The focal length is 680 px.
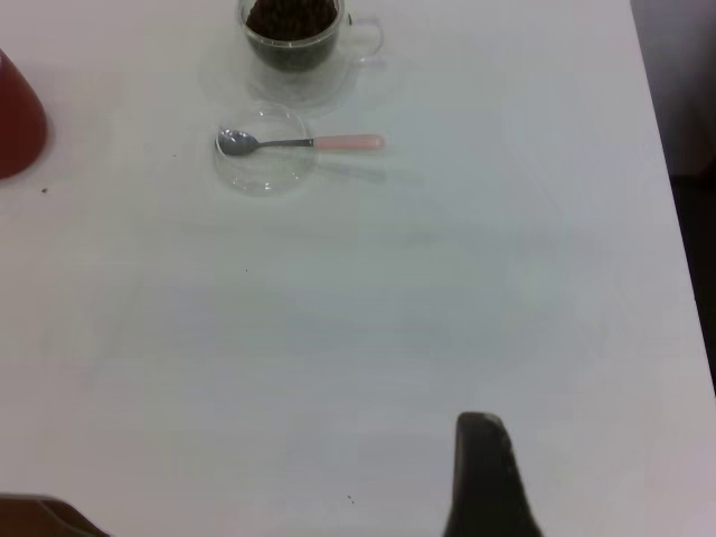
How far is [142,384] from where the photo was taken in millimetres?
476

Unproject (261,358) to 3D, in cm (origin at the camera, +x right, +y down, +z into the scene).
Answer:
(-6.5, 6.0, 48.5)

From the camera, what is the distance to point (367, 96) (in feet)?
1.963

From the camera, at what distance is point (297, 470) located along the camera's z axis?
0.449 metres

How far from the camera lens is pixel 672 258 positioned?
523 mm

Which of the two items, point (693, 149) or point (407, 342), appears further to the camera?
point (693, 149)

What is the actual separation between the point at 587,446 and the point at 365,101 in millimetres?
334

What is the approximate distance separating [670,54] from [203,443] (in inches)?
36.18

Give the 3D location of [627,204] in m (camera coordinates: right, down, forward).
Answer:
(0.218, -0.056, 0.546)

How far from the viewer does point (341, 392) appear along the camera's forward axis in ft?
1.553

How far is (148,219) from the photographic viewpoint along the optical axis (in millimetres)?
538

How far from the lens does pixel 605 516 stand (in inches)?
17.16

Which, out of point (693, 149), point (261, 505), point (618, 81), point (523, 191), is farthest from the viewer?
point (693, 149)

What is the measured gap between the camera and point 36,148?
0.560m

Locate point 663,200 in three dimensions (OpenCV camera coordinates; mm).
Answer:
(248, -59, 548)

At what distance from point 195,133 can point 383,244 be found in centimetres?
19.1

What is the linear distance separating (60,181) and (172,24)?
0.627ft

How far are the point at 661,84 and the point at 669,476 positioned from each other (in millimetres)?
815

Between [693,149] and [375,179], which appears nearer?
[375,179]

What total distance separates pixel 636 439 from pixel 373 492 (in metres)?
0.180

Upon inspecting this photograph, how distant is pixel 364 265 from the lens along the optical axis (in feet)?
1.706

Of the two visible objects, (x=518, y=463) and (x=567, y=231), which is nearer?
(x=518, y=463)

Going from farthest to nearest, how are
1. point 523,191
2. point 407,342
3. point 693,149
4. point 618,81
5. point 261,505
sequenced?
point 693,149, point 618,81, point 523,191, point 407,342, point 261,505
